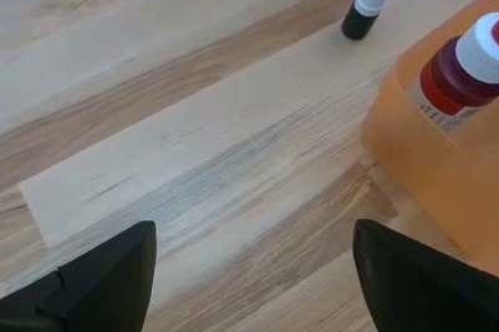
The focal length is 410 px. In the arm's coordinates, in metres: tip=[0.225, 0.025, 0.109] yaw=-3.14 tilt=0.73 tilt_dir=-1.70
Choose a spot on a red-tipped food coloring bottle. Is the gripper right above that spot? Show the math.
Red-tipped food coloring bottle: at (469, 72)
Going straight down, the gripper lands at: (214, 285)
Offset right in the image ≈ 0.102 m
Offset up in the image ≈ 0.082 m
Image right, in the arm's axes = (cos(yaw), sin(yaw)) = (cos(-3.14), sin(-3.14)) = (-1.000, -0.002)
Image up, in the arm's axes = (-sin(yaw), cos(yaw)) = (0.002, -1.000)
Move = offset right * image right + offset up * image up = 0.102 * (-1.000, -0.002) + 0.082 * (0.002, -1.000) = (-0.102, -0.082) m
Target = tip + move = (0.225, 0.025) + (-0.102, -0.082) = (0.123, -0.057) m
Length of the move = sqrt((-0.102)^2 + (-0.082)^2) = 0.131 m
Lined up (within 0.02 m)? 0.131 >= 0.02, so no
